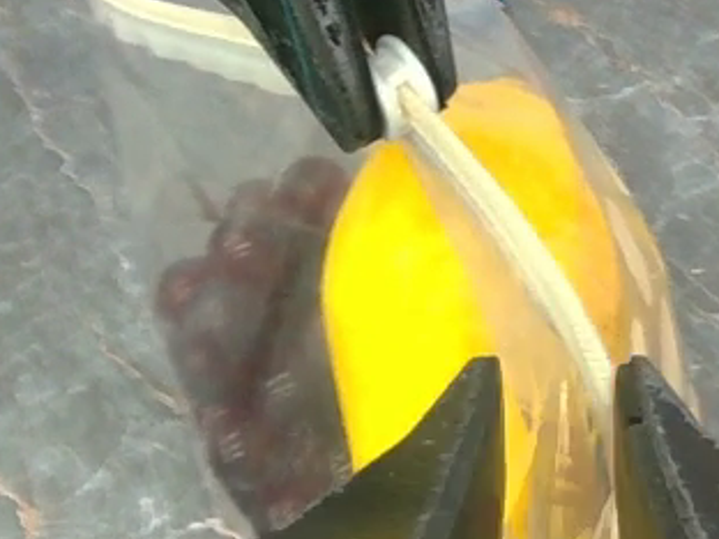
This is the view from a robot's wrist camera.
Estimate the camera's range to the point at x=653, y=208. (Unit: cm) Roughly 44.0 centimetres.
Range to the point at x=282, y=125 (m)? About 0.463 metres.
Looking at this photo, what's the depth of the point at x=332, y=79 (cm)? I'd say 15.4 centimetres.
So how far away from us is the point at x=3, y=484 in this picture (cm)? About 39.1 centimetres from the camera.
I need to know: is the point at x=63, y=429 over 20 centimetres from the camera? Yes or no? Yes.
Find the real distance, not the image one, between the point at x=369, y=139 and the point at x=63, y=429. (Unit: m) About 0.275 metres apart.
